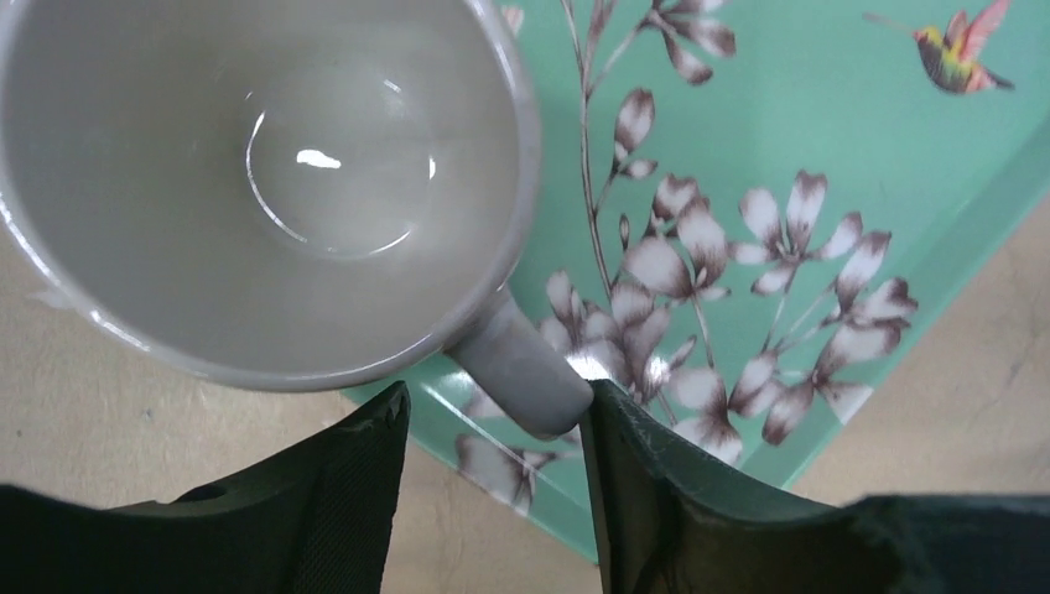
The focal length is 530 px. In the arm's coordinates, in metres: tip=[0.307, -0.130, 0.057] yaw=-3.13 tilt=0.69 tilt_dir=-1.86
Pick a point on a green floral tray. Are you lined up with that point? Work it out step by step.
Green floral tray: at (796, 157)
Where the gripper would land if it went straight down: (505, 391)
Error right in the picture ≈ 0.120 m
Error up in the picture ≈ 0.070 m
Picture right, in the arm's axes = (cos(yaw), sin(yaw)) = (cos(-3.13), sin(-3.13)) = (-1.000, -0.012)
Picture up, in the arm's axes = (-sin(yaw), cos(yaw)) = (0.012, -1.000)
Move = error right * picture right + error up * picture up = 0.120 * (-1.000, -0.012) + 0.070 * (0.012, -1.000) = (-0.119, -0.071) m
Goal = tip + move = (0.307, -0.130) + (-0.119, -0.071) = (0.188, -0.201) m
Distance to move = sqrt((-0.119)^2 + (-0.071)^2) = 0.139 m
Lined up (within 0.02 m)? 0.139 >= 0.02, so no
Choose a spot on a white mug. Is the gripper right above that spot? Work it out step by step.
White mug: at (271, 151)
Where the gripper would land if it went straight down: (505, 391)
Error right in the picture ≈ -0.059 m
Error up in the picture ≈ 0.065 m
Picture right, in the arm's axes = (cos(yaw), sin(yaw)) = (cos(-3.13), sin(-3.13)) = (-1.000, -0.012)
Picture up, in the arm's axes = (-sin(yaw), cos(yaw)) = (0.012, -1.000)
Move = error right * picture right + error up * picture up = -0.059 * (-1.000, -0.012) + 0.065 * (0.012, -1.000) = (0.060, -0.064) m
Goal = tip + move = (0.307, -0.130) + (0.060, -0.064) = (0.367, -0.194) m
Distance to move = sqrt(0.060^2 + (-0.064)^2) = 0.088 m
Lined up (within 0.02 m)? 0.088 >= 0.02, so no
